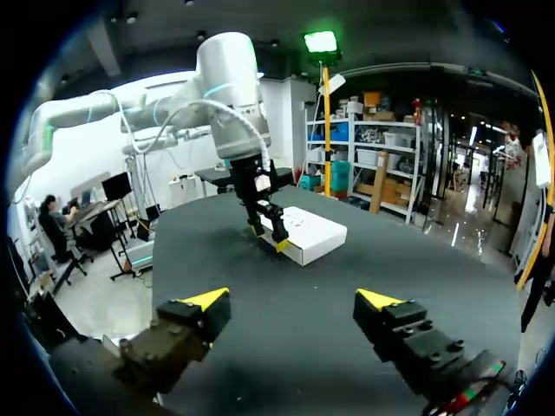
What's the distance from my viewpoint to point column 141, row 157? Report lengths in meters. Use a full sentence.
Relative to the camera, point column 141, row 157 sits at a depth of 1.519 meters.
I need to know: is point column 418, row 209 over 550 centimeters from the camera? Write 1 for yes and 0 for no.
0
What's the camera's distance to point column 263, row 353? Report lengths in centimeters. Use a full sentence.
Point column 263, row 353 appears at a camera distance of 19.0 centimeters.
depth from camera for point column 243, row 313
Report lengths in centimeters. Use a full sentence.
Point column 243, row 313 lies at roughly 25.3 centimeters from the camera.
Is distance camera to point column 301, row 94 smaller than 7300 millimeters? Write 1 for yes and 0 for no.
1
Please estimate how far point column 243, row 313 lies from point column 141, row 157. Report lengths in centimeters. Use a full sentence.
Measured in 3D, the distance from point column 243, row 313 to point column 141, row 157 is 230.3 centimeters.
